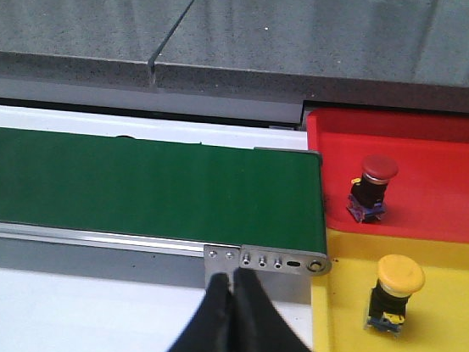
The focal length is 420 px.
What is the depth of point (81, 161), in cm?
45.9
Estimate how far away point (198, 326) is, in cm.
8.4
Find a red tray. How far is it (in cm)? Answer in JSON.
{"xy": [445, 193], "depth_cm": 52.8}
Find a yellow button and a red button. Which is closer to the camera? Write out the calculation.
Yellow button: at (402, 276), depth: about 34.1 cm
Red button: at (379, 166), depth: about 44.5 cm
Depths: 34.1 < 44.5
Answer: yellow button
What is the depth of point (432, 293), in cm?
41.7
